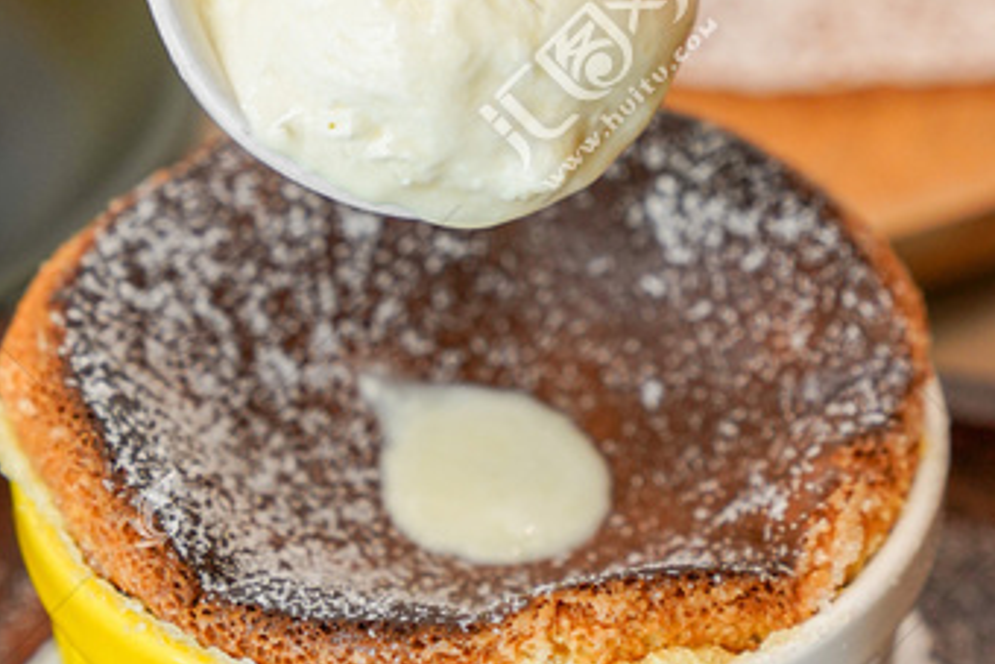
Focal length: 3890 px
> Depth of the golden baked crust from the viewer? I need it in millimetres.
about 435 mm
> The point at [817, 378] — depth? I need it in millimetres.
about 412 mm
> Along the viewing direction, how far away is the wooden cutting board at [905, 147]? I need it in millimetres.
about 517 mm
